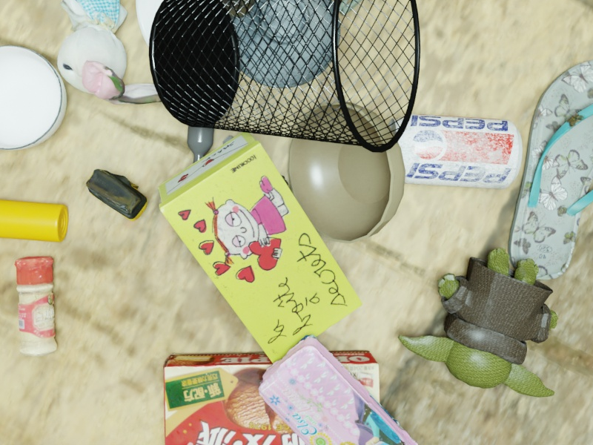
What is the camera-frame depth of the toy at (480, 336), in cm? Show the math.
Edge pixels: (400, 335), (547, 334)
Physical size across the view: about 16.4 cm
Apparent size = sqrt((547 - 400)^2 + (335 - 334)^2) = 147 px
Focal length: about 680 px
Depth = focal length * physical size / apparent size = 680 * 16.4 / 147 = 75.9 cm
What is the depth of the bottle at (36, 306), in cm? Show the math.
Edge pixels: (34, 256), (39, 355)
Physical size across the view: about 11.2 cm
Apparent size = sqrt((39 - 34)^2 + (355 - 256)^2) = 99 px
Depth = focal length * physical size / apparent size = 680 * 11.2 / 99 = 76.9 cm
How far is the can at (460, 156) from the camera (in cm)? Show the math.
Edge pixels: (398, 144), (521, 152)
Physical size across the view: about 13.8 cm
Apparent size = sqrt((521 - 398)^2 + (152 - 144)^2) = 123 px
Depth = focal length * physical size / apparent size = 680 * 13.8 / 123 = 76.3 cm
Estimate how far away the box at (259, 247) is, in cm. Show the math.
Edge pixels: (201, 157), (319, 334)
Physical size across the view: about 22.5 cm
Apparent size = sqrt((319 - 201)^2 + (334 - 157)^2) = 213 px
Depth = focal length * physical size / apparent size = 680 * 22.5 / 213 = 71.8 cm
